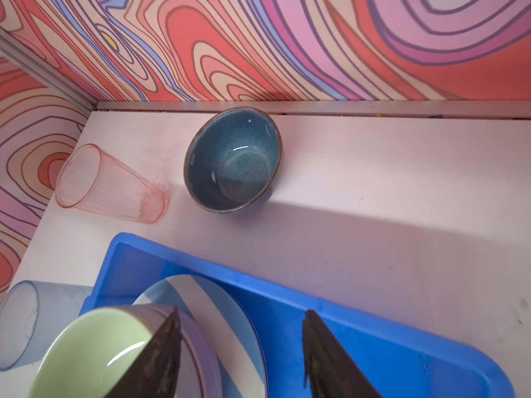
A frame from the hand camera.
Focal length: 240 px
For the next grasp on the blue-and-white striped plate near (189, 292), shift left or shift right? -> left
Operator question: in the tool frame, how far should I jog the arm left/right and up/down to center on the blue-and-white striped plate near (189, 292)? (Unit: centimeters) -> 6.3 cm to the left and 15.0 cm down
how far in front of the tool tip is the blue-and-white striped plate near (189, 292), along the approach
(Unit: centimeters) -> 14.6 cm
